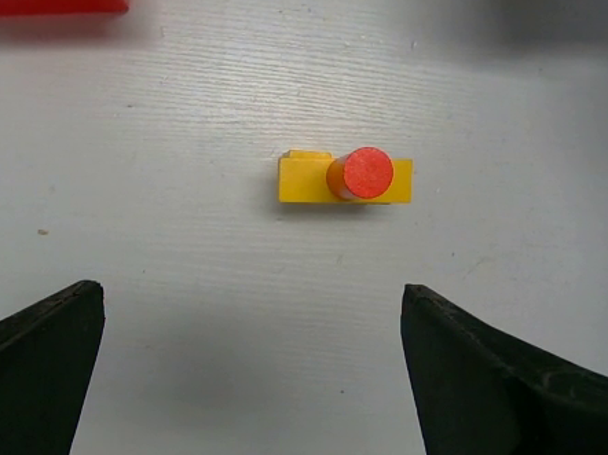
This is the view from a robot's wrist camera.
Of the spot at pixel (527, 393) and the spot at pixel (344, 105), the more remote from the camera is the spot at pixel (344, 105).
The spot at pixel (589, 40) sits 38 centimeters from the camera.
The distance from the camera to the spot at pixel (467, 161) comes out to 38 centimeters.
Judging by eye, the spot at pixel (376, 322) is 38 centimeters from the camera.
